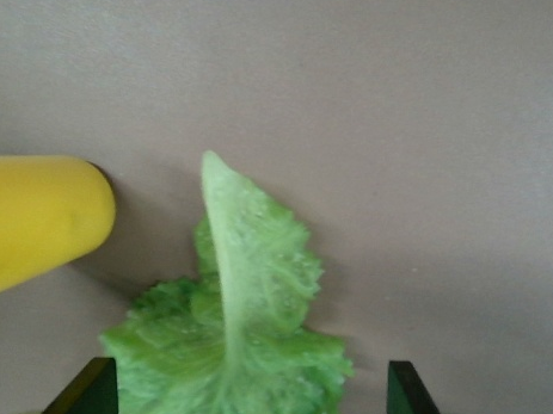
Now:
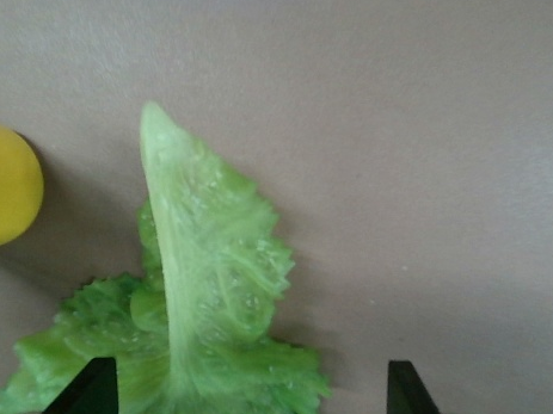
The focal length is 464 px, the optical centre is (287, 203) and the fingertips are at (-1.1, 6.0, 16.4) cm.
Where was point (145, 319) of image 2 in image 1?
[203, 315]
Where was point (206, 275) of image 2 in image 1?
[253, 282]
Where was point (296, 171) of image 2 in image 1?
[323, 191]
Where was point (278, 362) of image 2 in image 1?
[311, 349]
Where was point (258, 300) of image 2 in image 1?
[294, 300]
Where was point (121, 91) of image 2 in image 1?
[175, 128]
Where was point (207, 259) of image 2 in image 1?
[254, 270]
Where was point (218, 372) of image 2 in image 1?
[263, 357]
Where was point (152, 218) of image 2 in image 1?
[208, 237]
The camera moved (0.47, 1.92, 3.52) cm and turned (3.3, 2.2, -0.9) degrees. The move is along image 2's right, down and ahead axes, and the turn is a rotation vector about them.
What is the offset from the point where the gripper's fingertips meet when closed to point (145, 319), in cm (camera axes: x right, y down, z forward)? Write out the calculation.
Match in image 1: (203, 315)
Lens distortion: small
Without the rotation = (203, 315) rotated by (-3.3, -2.2, 0.9) degrees = (181, 343)
Disparity in x = 181 - 145 = 36 px
Pixels from centre = 181 - 287 = -106 px
Depth = (focal length * move right - pixels from centre * move ahead) / disparity = (464 * 0.47 - (-106) * 3.52) / 36 = (218.08 - (-373.12)) / 36 = 591.2 / 36 = 16.4 cm
Right of the camera = (x - centre x) * depth / focal length = (145 - 287) * 16.4 / 464 = -5.0 cm
Down from the camera = (y - centre y) * depth / focal length = (319 - 203) * 16.4 / 464 = 4.1 cm
Offset = (right, down, depth) - fingertips = (-5.0, 4.1, 16.4) - (-1.1, 6.0, 16.4) = (-3.9, -1.9, 0.0) cm
Would the fingertips close on that exact spot? no
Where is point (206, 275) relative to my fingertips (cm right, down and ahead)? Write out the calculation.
Match in image 1: (253, 282)
Lens distortion: small
Without the rotation = (253, 282) rotated by (-3.3, -2.2, 0.9) degrees = (233, 309)
Disparity in y = 309 - 275 = 34 px
Pixels from centre = 309 - 203 = 106 px
Depth = (focal length * move down - pixels from centre * move ahead) / disparity = (464 * 1.92 - 106 * 3.52) / 34 = (890.88 - 373.12) / 34 = 517.76 / 34 = 15.2 cm
Right of the camera = (x - centre x) * depth / focal length = (206 - 287) * 15.2 / 464 = -2.7 cm
Down from the camera = (y - centre y) * depth / focal length = (275 - 203) * 15.2 / 464 = 2.4 cm
Offset = (right, down, depth) - fingertips = (-2.7, 2.4, 15.2) - (-1.1, 6.0, 16.4) = (-1.6, -3.6, -1.2) cm
Would the fingertips close on that exact spot? no
